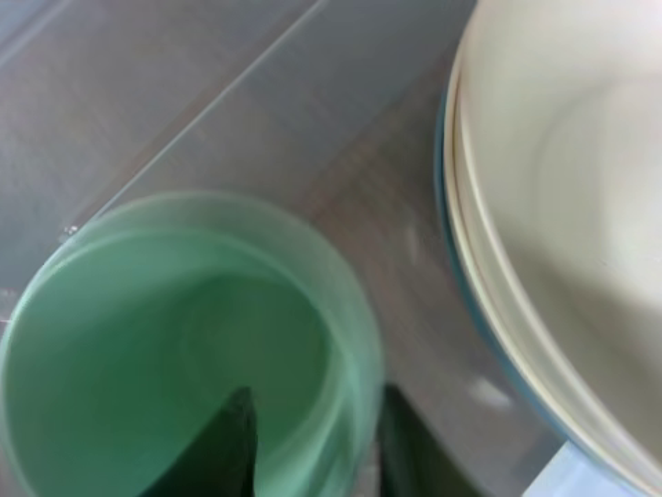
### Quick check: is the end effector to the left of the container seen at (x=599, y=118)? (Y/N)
Y

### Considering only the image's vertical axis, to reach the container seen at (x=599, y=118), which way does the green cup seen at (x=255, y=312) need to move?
up

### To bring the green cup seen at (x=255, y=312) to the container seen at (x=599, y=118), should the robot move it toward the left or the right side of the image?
right

